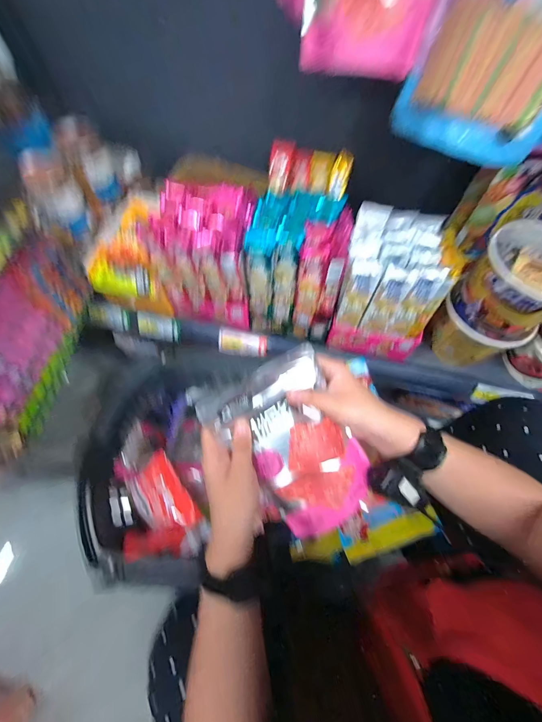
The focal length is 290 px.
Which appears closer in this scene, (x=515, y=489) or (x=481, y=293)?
(x=515, y=489)

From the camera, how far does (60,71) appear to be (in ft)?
1.761

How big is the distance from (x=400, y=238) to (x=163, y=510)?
583mm

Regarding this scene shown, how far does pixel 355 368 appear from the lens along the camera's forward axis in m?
0.551

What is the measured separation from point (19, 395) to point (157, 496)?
26.2cm

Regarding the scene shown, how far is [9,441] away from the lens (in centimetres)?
37.1

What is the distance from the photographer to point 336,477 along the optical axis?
1.029 ft

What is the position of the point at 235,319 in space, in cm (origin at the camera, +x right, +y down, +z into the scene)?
(-6.8, -7.9, 55.5)

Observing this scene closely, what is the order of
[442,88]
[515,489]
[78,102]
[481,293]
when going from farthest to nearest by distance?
1. [78,102]
2. [481,293]
3. [442,88]
4. [515,489]

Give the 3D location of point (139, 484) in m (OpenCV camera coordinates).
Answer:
(-0.231, 0.217, 0.507)

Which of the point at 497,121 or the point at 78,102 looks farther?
the point at 78,102

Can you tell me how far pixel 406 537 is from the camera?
0.405 meters

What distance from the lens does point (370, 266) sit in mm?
404

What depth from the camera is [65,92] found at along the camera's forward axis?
557mm

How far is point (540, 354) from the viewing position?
500 millimetres

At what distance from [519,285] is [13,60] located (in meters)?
0.878

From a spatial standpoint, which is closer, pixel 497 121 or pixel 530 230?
pixel 497 121

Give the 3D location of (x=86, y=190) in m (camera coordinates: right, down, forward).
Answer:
(-0.338, -0.312, 0.528)

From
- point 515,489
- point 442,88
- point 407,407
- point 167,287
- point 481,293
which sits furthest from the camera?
point 407,407

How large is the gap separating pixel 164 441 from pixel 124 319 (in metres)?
0.277

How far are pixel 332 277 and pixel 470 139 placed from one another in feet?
0.781

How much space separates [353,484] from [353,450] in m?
0.038

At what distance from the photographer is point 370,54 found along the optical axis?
301 millimetres
